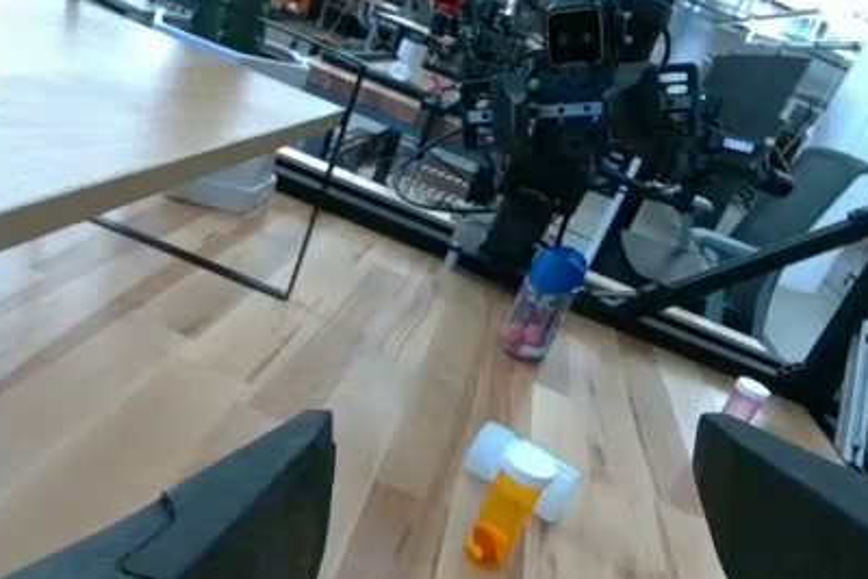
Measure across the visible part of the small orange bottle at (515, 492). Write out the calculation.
True span ≈ 6.7 cm
Endpoints: (479, 565), (537, 448)
Apparent span = √((537 - 479)² + (565 - 448)²) = 131 px
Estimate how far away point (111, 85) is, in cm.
29.9
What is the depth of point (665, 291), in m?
0.738
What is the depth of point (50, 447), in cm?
31.1
